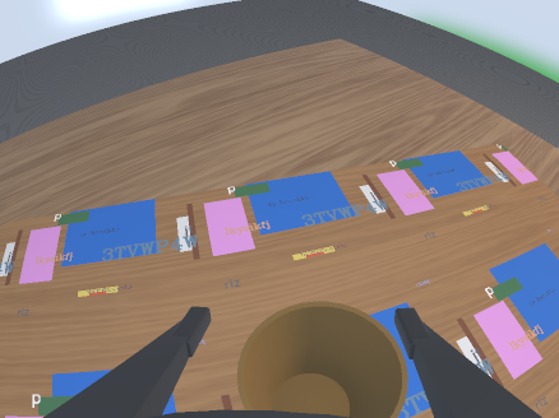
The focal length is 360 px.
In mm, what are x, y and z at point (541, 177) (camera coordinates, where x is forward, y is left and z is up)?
(388, -353, 34)

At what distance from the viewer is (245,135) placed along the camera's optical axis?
43.0 centimetres

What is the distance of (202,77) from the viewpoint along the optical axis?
0.551m

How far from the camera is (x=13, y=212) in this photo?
12.67 inches

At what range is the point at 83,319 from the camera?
9.75 inches

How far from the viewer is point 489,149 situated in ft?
1.403

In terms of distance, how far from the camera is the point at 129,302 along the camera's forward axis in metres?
0.263

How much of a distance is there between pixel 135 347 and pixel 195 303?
0.059 m

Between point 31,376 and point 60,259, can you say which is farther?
point 60,259

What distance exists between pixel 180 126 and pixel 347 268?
0.284m

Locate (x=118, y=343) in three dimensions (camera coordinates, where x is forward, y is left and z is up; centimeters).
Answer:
(23.7, 12.2, -10.2)

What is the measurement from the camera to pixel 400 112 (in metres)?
0.486

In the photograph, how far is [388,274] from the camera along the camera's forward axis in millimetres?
288

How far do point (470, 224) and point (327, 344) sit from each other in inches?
8.61

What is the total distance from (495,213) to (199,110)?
39.9 cm

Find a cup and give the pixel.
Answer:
(323, 365)

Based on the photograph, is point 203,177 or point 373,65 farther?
point 373,65
